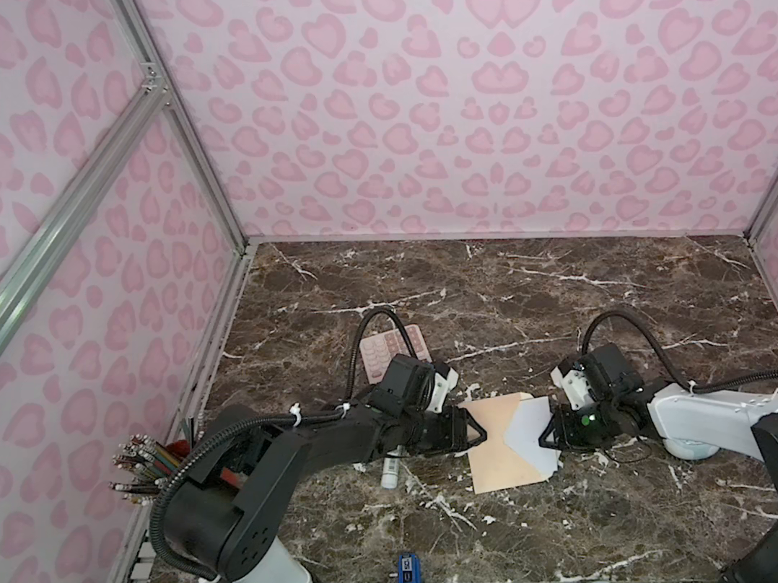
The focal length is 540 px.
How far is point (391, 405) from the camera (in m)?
0.746
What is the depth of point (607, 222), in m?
1.249
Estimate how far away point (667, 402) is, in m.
0.651
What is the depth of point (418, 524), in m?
0.839
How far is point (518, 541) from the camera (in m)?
0.820
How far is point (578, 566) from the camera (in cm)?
80.0
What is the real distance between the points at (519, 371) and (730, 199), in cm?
63.4
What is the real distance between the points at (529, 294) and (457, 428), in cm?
38.8
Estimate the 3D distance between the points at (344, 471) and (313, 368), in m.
0.217
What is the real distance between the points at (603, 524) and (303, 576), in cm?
45.2
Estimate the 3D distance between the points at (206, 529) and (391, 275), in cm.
75.2
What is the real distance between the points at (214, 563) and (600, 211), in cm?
100.9
